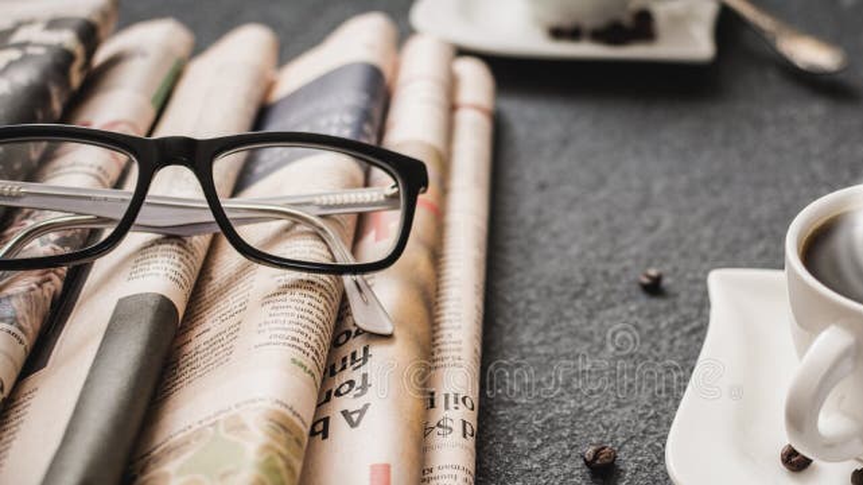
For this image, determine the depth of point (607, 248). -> approximately 50 cm
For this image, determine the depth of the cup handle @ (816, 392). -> approximately 34 cm
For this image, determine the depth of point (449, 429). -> approximately 39 cm
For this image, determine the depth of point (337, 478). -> approximately 36 cm
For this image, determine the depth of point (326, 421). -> approximately 38 cm
